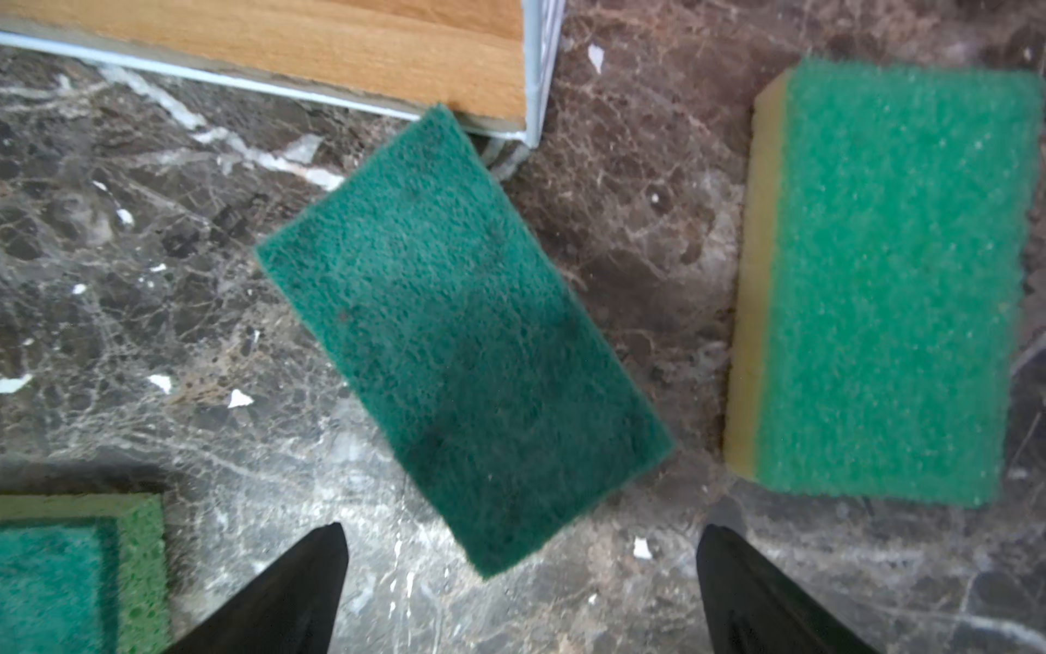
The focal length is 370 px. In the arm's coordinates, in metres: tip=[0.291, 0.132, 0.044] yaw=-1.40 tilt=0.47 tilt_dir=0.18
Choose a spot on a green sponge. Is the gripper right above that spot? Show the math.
Green sponge: pixel (415, 276)
Going straight down, the gripper lands at: (520, 517)
Offset right in the image ≈ -0.031 m
Offset up in the image ≈ 0.068 m
Image right, in the arm's axes = (cos(yaw), sin(yaw)) = (cos(-1.40), sin(-1.40)) = (0.170, -0.985)
Image up, in the arm's axes = (-sin(yaw), cos(yaw)) = (0.985, 0.170)
Move = offset right × image right + offset up × image up = -0.031 × (0.170, -0.985) + 0.068 × (0.985, 0.170) = (0.062, 0.042) m
Target = tip + move = (0.291, 0.132) + (0.062, 0.042) = (0.353, 0.174) m
Distance to move = √(0.062² + 0.042²) = 0.075 m
Lined up (within 0.02 m)? 0.075 ≥ 0.02, so no
